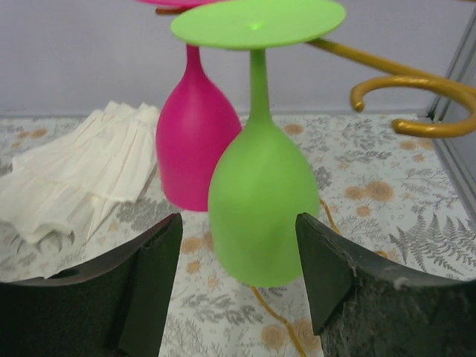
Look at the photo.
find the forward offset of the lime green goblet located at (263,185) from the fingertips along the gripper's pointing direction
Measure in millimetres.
23
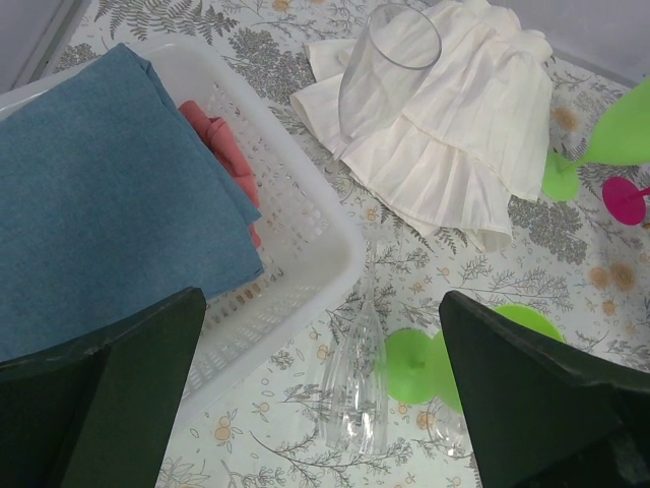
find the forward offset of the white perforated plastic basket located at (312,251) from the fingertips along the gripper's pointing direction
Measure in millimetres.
143
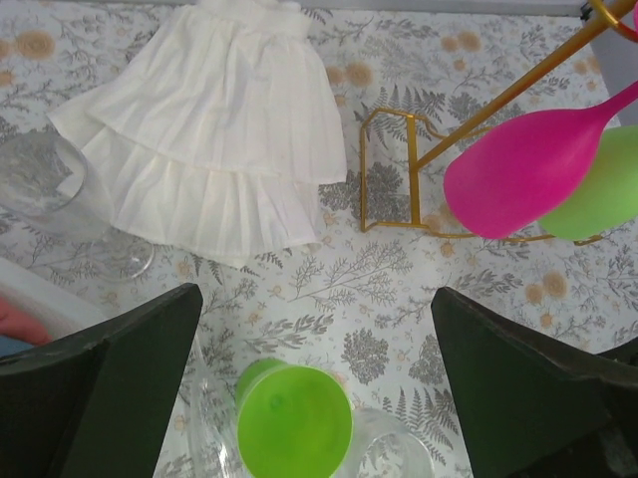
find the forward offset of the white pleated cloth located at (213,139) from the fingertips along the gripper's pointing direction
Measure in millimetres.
282
